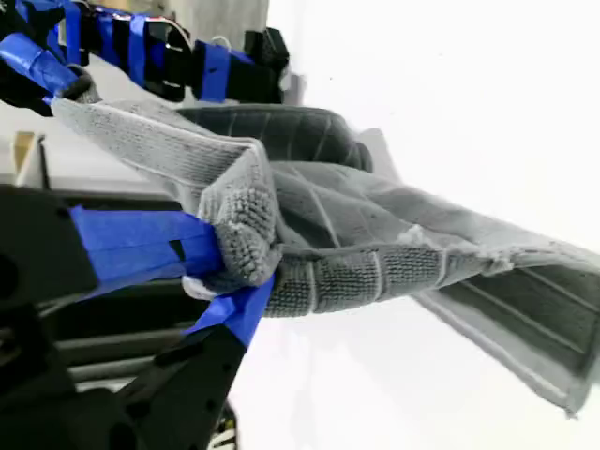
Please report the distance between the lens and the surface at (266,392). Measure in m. 0.62 m
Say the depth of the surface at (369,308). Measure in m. 0.38 m
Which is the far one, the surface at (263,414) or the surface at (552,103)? the surface at (263,414)
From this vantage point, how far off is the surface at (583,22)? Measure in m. 0.19 m
